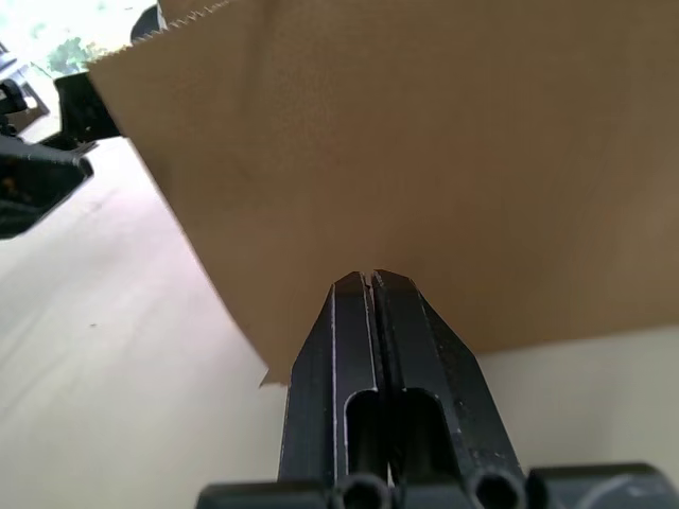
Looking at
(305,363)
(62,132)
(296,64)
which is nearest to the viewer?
(305,363)

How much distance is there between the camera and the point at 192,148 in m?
0.111

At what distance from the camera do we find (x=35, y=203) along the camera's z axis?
113 millimetres

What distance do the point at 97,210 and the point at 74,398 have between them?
0.610 ft

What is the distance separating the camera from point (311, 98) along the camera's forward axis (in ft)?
0.323

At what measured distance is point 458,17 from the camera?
0.272ft

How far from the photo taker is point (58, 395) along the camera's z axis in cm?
22.3

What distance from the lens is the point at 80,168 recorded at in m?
0.106

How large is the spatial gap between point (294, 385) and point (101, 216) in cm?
33.7

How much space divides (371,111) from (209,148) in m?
0.044

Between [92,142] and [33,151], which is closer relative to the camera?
[33,151]

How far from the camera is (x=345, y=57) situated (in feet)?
0.300

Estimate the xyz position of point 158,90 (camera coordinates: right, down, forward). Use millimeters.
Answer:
(-42, -40, 100)

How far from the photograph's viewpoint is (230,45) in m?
0.090

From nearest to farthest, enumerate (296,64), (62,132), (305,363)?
1. (305,363)
2. (296,64)
3. (62,132)

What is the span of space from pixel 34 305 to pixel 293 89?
0.282 meters

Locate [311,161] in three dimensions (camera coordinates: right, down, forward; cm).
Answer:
(-0.6, -2.4, 10.8)

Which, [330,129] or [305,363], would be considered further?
[330,129]

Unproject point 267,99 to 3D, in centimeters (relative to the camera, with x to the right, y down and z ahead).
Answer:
(-1.6, -3.7, 10.0)

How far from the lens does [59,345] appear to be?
0.821ft

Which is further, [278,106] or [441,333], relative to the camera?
[278,106]

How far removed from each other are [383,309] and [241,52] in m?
0.064

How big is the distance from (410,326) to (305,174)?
5.6 cm
